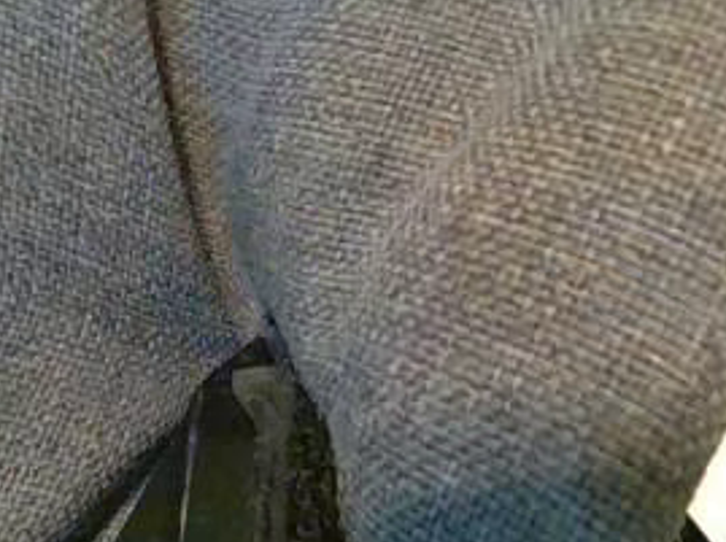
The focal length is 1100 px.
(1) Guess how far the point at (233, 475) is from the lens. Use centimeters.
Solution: approximately 7.7 centimeters
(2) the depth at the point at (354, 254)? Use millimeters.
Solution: approximately 75 millimeters
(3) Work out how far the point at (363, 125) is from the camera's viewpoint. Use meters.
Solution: approximately 0.079 meters
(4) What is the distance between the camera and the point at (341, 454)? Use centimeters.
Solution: approximately 7.4 centimeters
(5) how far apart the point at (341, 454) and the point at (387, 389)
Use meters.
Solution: approximately 0.007 meters
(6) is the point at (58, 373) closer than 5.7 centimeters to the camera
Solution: no
